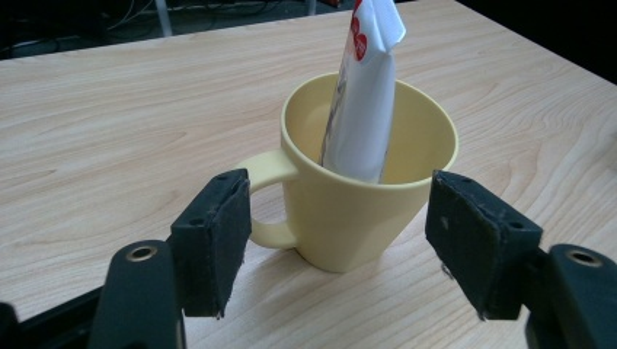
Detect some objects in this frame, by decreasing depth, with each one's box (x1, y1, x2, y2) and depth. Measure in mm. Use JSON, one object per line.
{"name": "yellow mug", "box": [237, 74, 458, 272], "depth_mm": 154}
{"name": "white plastic packet", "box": [320, 0, 406, 183], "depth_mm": 121}

